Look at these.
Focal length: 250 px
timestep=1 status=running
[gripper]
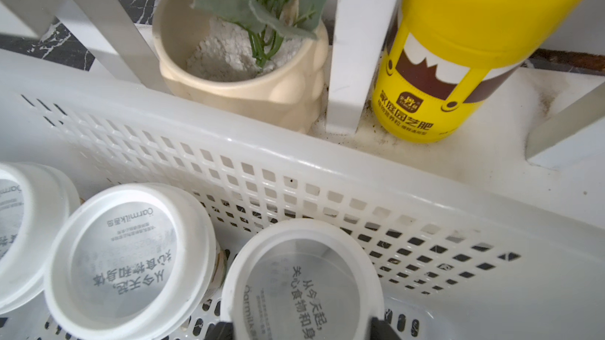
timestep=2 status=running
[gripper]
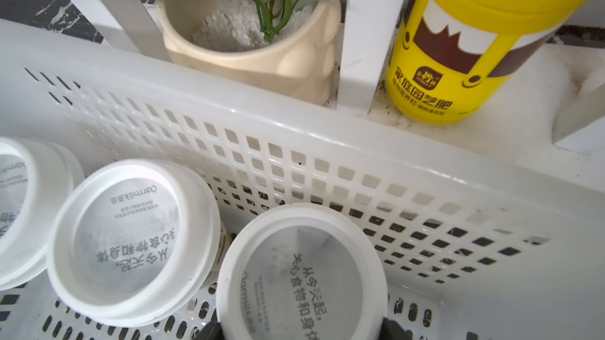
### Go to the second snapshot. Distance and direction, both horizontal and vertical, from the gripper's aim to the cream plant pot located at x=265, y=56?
Go 1.8 centimetres to the left and 8.9 centimetres up.

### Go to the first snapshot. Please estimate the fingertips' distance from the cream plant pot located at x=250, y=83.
I estimate 10.6 centimetres.

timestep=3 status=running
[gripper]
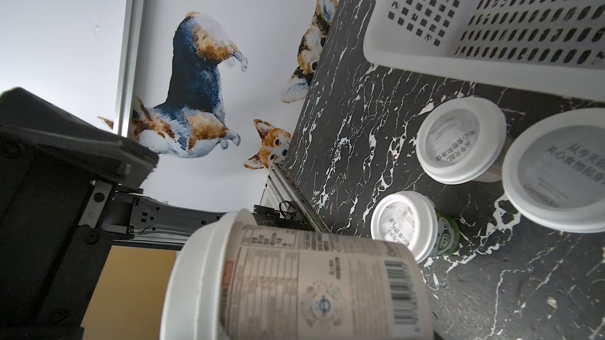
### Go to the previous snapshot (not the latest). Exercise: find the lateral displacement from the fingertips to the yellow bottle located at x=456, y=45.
Close to 7.5 centimetres to the right.

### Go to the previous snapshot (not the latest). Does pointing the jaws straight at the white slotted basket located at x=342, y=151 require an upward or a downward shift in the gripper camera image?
It's up.

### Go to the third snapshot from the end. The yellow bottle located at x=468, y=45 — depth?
Roughly 11.5 centimetres from the viewpoint.

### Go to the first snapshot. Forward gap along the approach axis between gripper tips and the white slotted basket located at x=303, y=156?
3.2 centimetres or so.

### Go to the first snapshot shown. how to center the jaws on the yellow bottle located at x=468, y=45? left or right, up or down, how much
Move 7.6 centimetres to the right and 9.3 centimetres up to align with the yellow bottle located at x=468, y=45.

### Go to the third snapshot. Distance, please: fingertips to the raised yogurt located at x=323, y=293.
The raised yogurt located at x=323, y=293 is 3.2 centimetres away.

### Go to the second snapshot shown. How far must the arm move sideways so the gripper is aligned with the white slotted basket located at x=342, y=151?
I'd say 1.4 centimetres to the right.

